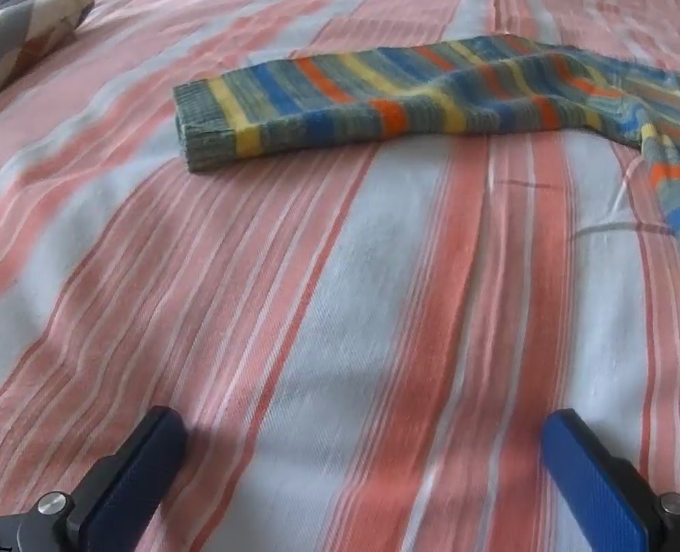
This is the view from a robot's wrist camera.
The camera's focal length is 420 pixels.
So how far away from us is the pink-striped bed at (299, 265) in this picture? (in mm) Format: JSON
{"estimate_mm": 114}

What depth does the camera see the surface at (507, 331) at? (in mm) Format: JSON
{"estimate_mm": 98}

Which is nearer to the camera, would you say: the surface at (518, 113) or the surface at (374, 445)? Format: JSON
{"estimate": "surface at (374, 445)"}

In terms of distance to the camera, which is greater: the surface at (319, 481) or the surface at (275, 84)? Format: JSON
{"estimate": "surface at (275, 84)"}

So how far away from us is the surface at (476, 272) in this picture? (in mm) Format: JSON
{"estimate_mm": 110}

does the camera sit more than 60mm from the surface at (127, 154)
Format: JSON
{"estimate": true}

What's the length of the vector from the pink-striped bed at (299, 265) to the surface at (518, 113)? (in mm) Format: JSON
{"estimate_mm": 121}

